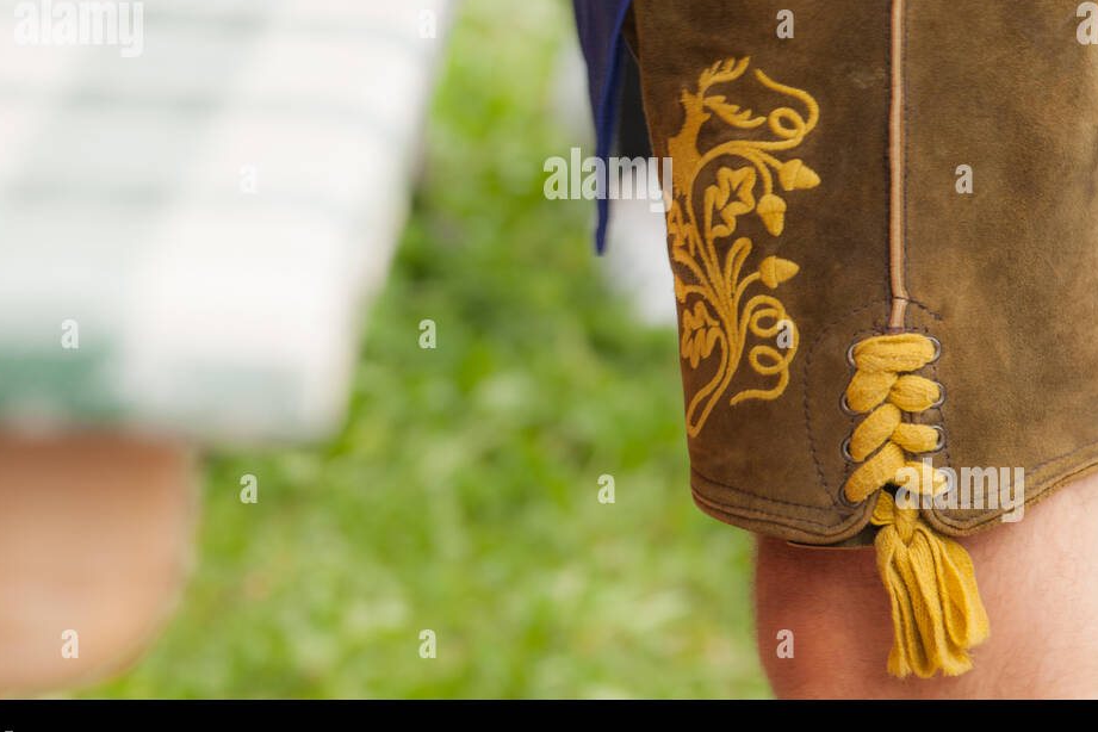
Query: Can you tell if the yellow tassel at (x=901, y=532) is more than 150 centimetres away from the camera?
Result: No.
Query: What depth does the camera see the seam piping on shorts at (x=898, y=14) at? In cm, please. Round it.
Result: 73
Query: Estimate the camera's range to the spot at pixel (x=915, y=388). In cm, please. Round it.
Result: 73
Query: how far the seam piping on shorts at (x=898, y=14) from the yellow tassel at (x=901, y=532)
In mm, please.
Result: 173
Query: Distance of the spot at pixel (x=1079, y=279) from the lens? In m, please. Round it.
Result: 0.75
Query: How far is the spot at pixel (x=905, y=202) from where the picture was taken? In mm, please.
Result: 729
